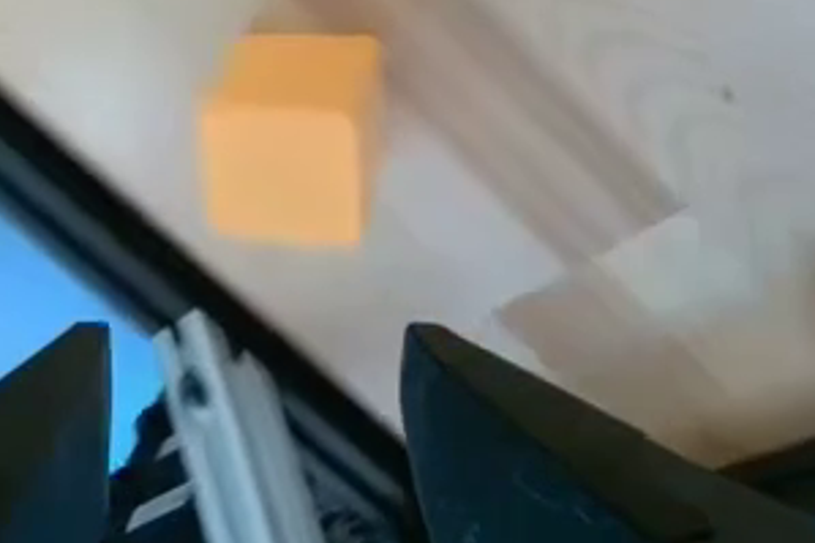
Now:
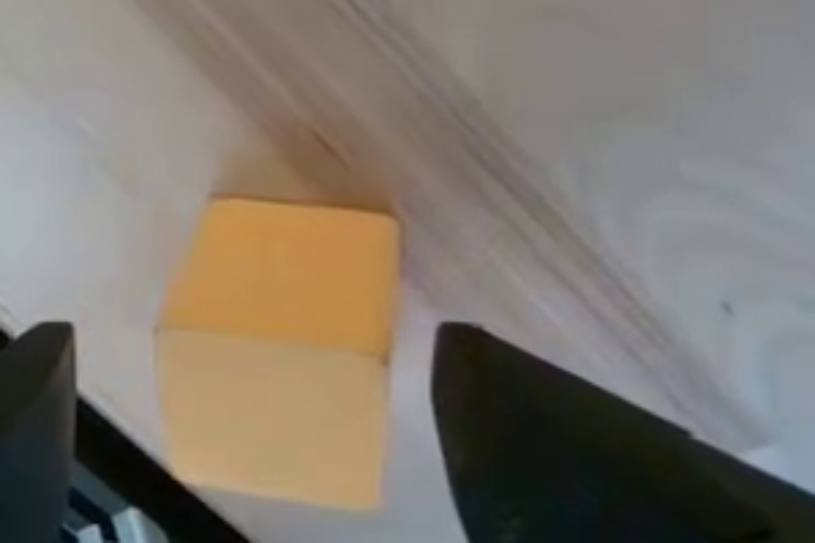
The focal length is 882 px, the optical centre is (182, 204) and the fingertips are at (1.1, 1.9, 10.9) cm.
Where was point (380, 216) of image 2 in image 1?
[366, 37]
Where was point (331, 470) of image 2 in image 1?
[320, 215]
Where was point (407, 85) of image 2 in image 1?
out of view
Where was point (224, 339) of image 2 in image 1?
[242, 110]
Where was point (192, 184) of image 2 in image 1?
[227, 26]
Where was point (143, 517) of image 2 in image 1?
[203, 316]
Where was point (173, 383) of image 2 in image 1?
[207, 149]
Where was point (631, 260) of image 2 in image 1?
[557, 63]
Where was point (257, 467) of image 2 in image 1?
[267, 220]
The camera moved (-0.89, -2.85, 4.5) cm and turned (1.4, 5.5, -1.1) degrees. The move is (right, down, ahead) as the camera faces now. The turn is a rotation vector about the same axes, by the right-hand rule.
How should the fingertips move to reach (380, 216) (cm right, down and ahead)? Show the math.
In image 1: (366, 37)
Lens distortion: small
With the camera's turn undone = (366, 37) rotated by (-1.4, -5.5, 1.1) degrees = (281, 64)
Shift in y = 64 − 216 = -152 px
Pixels from centre = 64 − 204 = -140 px
Depth = (focal length × move down − pixels from centre × move ahead) / shift = (882 × (-2.85) − (-140) × 4.5) / (-152) = (-2513.7 − (-630)) / (-152) = -1883.7 / (-152) = 12.4 cm
Right of the camera = (x − centre x) × depth / focal length = (380 − 182) × 12.4 / 882 = 2.8 cm
Down from the camera = (y − centre y) × depth / focal length = (216 − 204) × 12.4 / 882 = 0.2 cm
From the fingertips = (right, down, depth) − fingertips = (2.8, 0.2, 12.4) − (1.1, 1.9, 10.9) = (1.7, -1.7, 1.5) cm
Between the fingers? no
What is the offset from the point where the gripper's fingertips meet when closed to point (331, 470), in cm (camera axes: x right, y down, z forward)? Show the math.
In image 1: (320, 215)
Lens distortion: small
With the camera's turn undone = (320, 215) rotated by (-1.4, -5.5, 1.1) degrees = (234, 238)
Shift in y = 238 − 470 = -232 px
Pixels from centre = 238 − 204 = 34 px
Depth = (focal length × move down − pixels from centre × move ahead) / shift = (882 × (-2.85) − 34 × 4.5) / (-232) = (-2513.7 − 153) / (-232) = -2666.7 / (-232) = 11.5 cm
Right of the camera = (x − centre x) × depth / focal length = (331 − 182) × 11.5 / 882 = 1.9 cm
Down from the camera = (y − centre y) × depth / focal length = (470 − 204) × 11.5 / 882 = 3.5 cm
From the fingertips = (right, down, depth) − fingertips = (1.9, 3.5, 11.5) − (1.1, 1.9, 10.9) = (0.8, 1.6, 0.6) cm
Between the fingers? maybe
